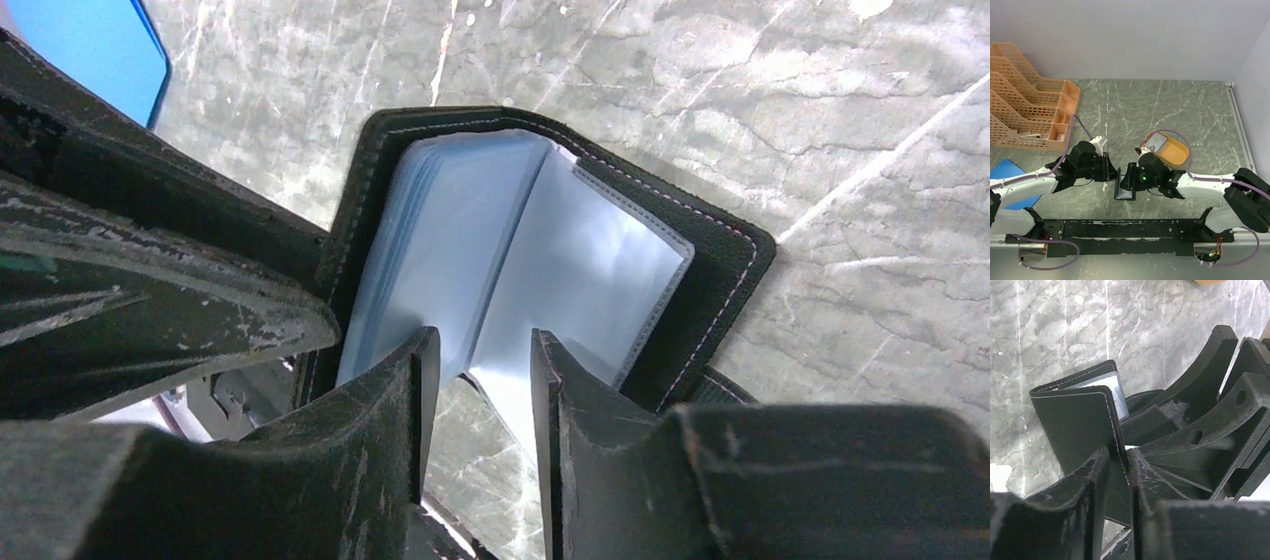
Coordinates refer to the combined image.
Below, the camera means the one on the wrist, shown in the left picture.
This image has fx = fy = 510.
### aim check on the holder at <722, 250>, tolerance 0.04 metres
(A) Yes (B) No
B

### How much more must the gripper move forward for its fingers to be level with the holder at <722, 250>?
0.8 centimetres.

